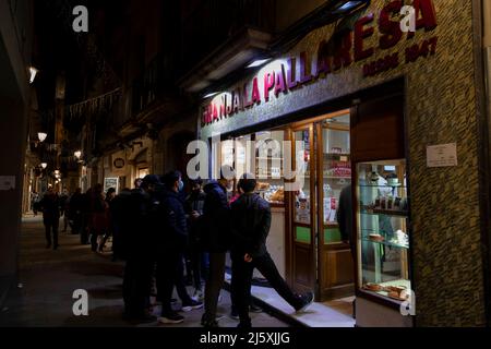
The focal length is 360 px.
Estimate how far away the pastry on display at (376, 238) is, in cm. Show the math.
Edge pixels: (368, 236), (384, 239)
Physical size ≈ 20.9 cm
Apparent size = √((384 − 368)² + (239 − 236)²) = 16 px
Depth = focal length × physical size / apparent size = 360 × 20.9 / 16 = 470.2 cm
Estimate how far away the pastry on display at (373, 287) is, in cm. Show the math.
Edge pixels: (363, 285), (382, 289)
Physical size ≈ 24.7 cm
Apparent size = √((382 − 363)² + (289 − 285)²) = 19 px
Depth = focal length × physical size / apparent size = 360 × 24.7 / 19 = 468.0 cm
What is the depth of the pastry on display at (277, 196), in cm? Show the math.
Edge pixels: (269, 199), (284, 199)
Physical size ≈ 28.7 cm
Apparent size = 284 − 269 = 15 px
Depth = focal length × physical size / apparent size = 360 × 28.7 / 15 = 688.8 cm
